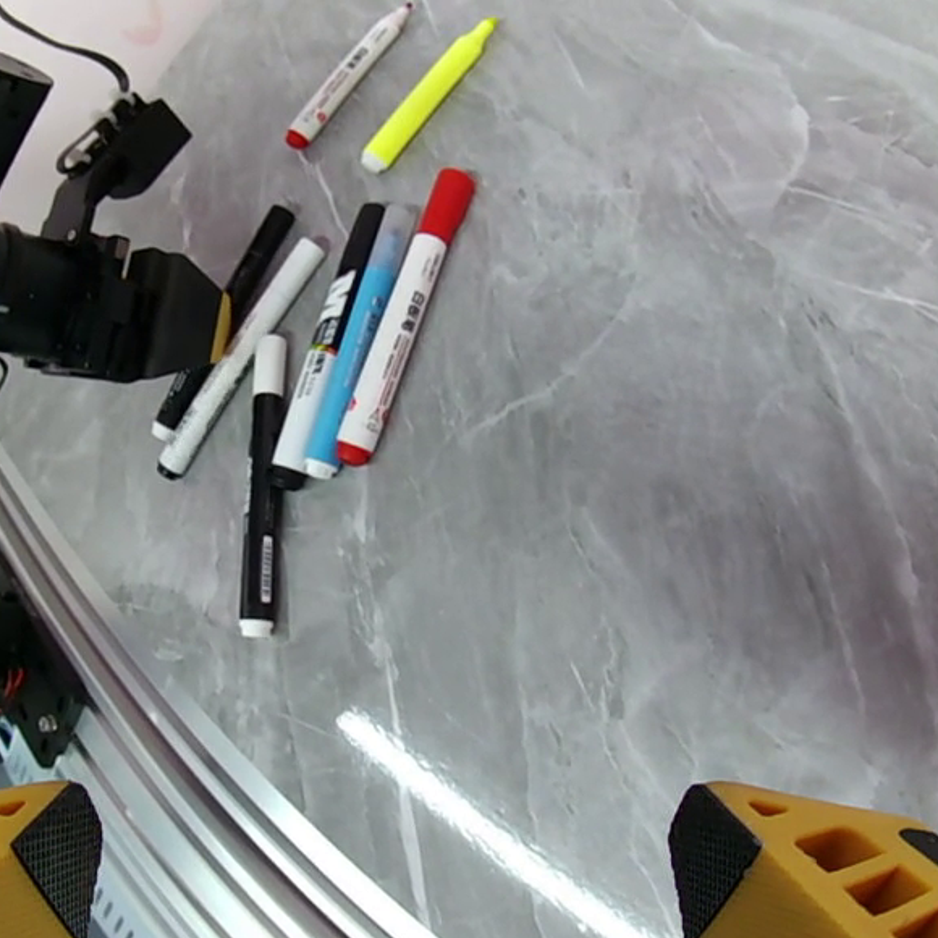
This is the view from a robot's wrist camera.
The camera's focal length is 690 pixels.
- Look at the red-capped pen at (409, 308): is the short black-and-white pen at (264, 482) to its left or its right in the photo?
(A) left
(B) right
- A
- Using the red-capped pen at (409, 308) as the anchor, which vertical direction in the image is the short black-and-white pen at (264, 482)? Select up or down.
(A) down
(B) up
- A
